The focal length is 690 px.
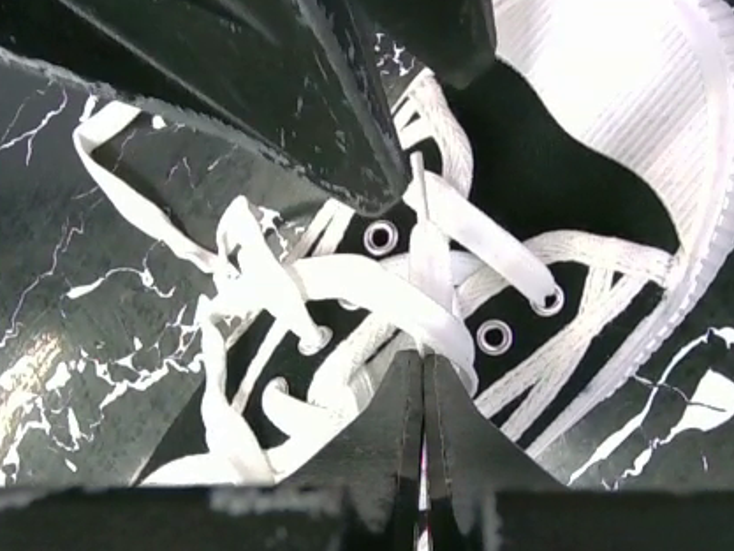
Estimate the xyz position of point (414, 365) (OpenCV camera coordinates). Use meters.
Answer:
(0.009, 0.017, 0.130)

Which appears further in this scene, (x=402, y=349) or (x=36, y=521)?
(x=402, y=349)

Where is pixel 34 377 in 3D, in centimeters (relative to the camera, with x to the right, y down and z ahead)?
(-13.5, 4.2, 29.2)

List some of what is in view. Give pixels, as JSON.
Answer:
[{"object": "white lace", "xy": [433, 264]}]

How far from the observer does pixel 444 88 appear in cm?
17.6

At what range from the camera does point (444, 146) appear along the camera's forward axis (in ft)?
0.549

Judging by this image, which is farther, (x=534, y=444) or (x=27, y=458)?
(x=27, y=458)

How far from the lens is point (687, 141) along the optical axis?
0.156 m

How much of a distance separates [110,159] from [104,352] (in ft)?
0.244

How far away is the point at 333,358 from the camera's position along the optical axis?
0.503 feet

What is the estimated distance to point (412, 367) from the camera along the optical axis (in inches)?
5.12

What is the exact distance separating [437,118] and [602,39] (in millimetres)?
44

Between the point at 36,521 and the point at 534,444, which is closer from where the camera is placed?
the point at 36,521

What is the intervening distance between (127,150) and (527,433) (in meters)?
0.183

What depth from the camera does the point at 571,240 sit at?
0.531 ft

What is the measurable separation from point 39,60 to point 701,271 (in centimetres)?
14.6

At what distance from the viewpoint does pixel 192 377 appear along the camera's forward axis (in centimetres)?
26.1

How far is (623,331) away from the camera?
0.164 metres
